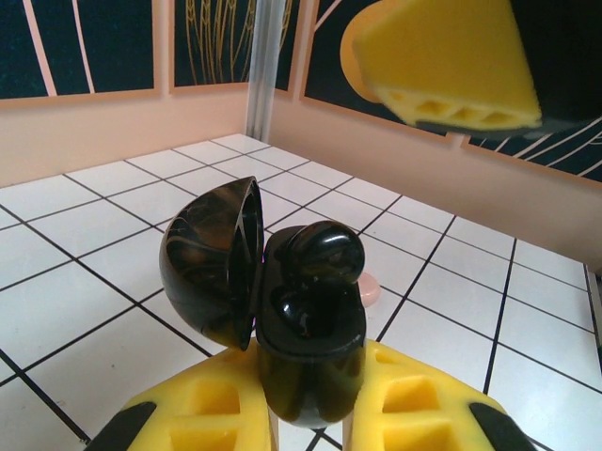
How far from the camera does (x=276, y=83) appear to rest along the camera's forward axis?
82.8 cm

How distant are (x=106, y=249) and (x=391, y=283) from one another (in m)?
0.327

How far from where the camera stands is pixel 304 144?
0.840 meters

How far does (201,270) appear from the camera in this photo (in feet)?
0.201

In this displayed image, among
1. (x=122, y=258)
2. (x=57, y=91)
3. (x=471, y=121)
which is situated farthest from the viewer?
(x=57, y=91)

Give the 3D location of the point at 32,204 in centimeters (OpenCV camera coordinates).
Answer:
(-33.4, -2.9, 46.1)

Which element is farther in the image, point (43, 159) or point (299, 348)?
point (43, 159)

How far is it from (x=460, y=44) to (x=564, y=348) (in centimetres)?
41.7

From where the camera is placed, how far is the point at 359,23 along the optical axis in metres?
0.696

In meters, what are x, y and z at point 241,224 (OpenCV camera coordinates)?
(-0.011, -0.001, 0.072)

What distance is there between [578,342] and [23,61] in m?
0.726

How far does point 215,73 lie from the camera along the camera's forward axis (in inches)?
28.57

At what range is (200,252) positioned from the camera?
0.063m

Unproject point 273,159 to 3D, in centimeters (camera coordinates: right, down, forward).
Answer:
(-5.1, -13.6, 74.0)

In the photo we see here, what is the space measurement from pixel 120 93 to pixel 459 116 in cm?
58.5

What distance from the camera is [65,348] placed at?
294 mm

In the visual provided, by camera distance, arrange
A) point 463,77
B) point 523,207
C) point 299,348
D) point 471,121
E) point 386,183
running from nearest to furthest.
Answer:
point 299,348
point 463,77
point 471,121
point 523,207
point 386,183

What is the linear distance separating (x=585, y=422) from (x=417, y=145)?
0.511 m

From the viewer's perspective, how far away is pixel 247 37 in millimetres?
761

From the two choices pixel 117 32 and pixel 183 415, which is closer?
pixel 183 415

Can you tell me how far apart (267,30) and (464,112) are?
30.09 inches

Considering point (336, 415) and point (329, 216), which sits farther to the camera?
point (329, 216)

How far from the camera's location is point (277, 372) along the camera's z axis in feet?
0.206
